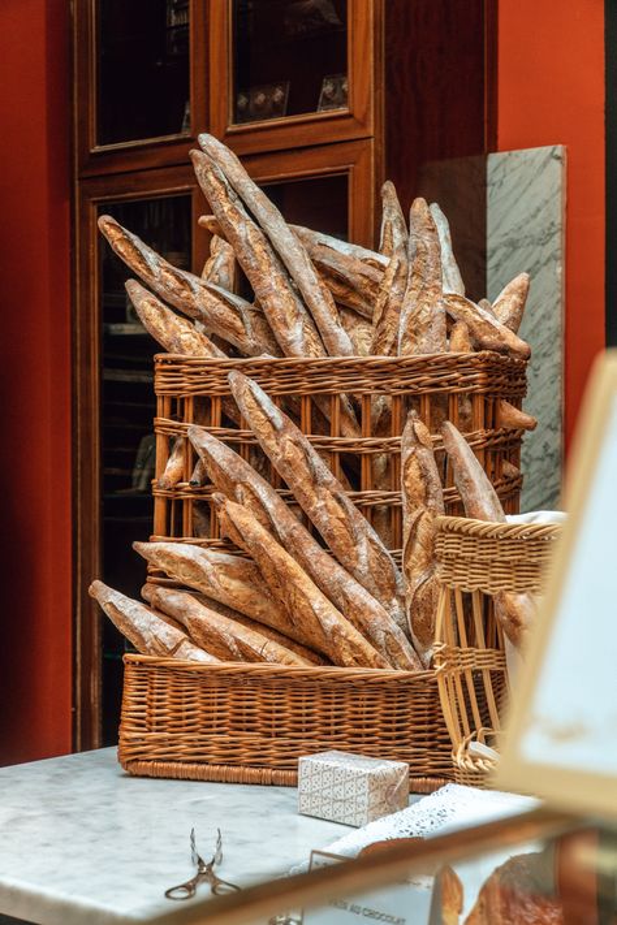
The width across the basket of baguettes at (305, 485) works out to sixty-two centimetres.
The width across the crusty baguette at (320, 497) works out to seven centimetres.
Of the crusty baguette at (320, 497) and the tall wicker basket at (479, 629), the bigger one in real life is the crusty baguette.
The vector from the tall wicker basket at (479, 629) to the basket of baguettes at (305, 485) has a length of forty-eight centimetres.
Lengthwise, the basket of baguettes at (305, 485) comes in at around one hundred six centimetres.
